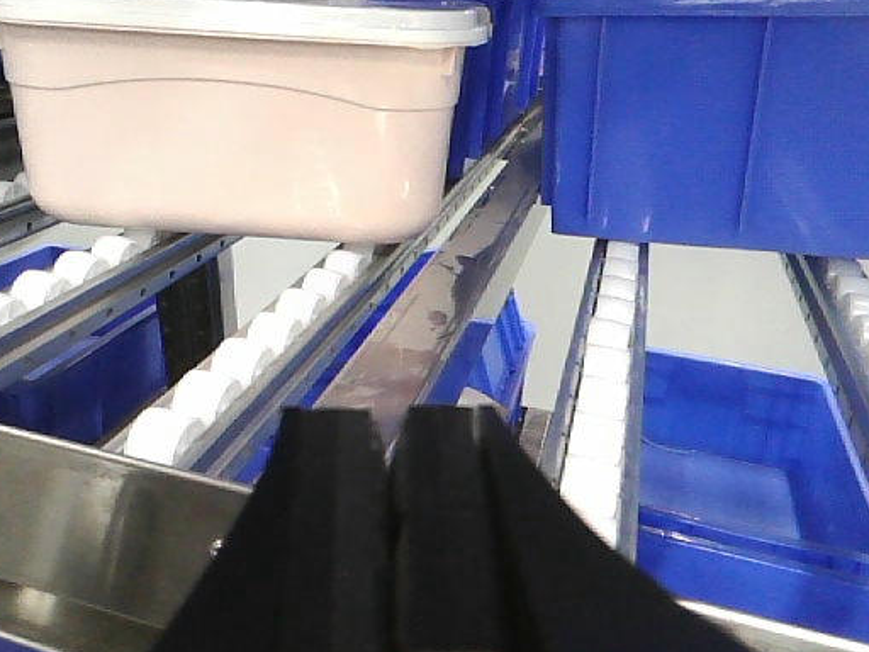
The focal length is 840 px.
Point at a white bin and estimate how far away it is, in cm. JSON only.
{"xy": [228, 112], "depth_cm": 50.9}
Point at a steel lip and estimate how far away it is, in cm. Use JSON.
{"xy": [9, 483], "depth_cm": 30.1}
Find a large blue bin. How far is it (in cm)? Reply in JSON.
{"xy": [737, 112], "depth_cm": 55.1}
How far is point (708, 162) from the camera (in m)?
0.567
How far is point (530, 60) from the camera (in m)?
0.916
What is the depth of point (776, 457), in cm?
112.6
